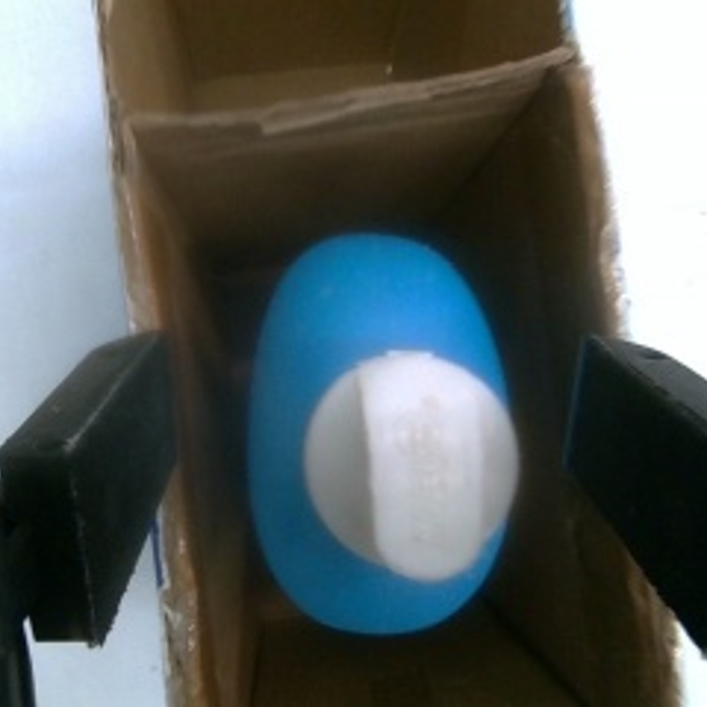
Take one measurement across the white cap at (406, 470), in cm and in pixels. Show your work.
True span ≈ 3.5 cm
Edges: (365, 554), (458, 367)
Apparent span = √((458 − 365)² + (554 − 367)²) = 209 px
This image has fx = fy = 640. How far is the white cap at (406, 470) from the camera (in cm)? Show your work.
Depth = focal length × true span / apparent span = 640 × 3.5 / 209 = 10.7 cm
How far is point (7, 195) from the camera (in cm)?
30.8
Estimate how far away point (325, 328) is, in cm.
13.7
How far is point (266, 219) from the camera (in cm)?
20.4
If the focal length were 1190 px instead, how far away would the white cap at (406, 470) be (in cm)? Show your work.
Depth = focal length × true span / apparent span = 1190 × 3.5 / 209 = 19.9 cm
